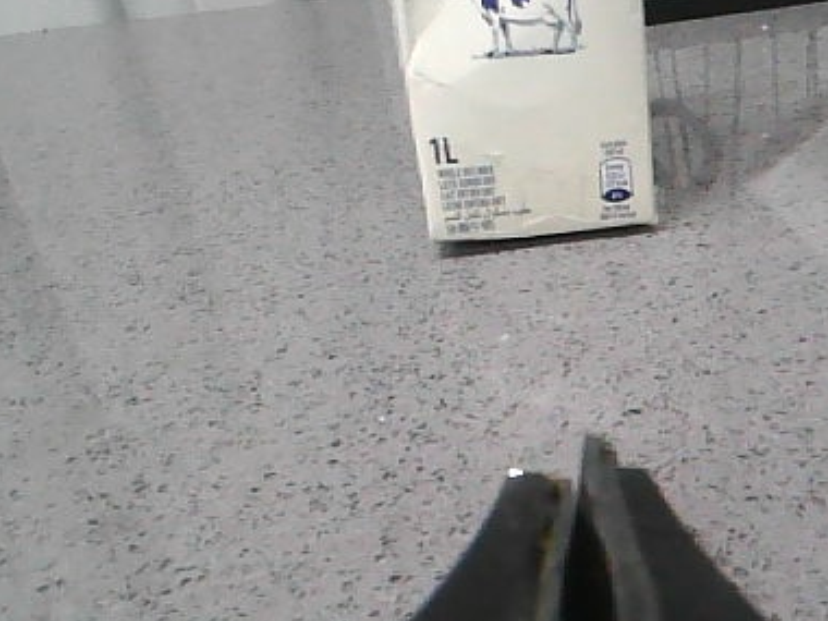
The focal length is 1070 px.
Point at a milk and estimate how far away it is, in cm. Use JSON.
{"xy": [517, 59], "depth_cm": 31.4}
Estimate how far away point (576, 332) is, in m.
0.29
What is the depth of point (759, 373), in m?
0.26
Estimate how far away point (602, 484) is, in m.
0.11
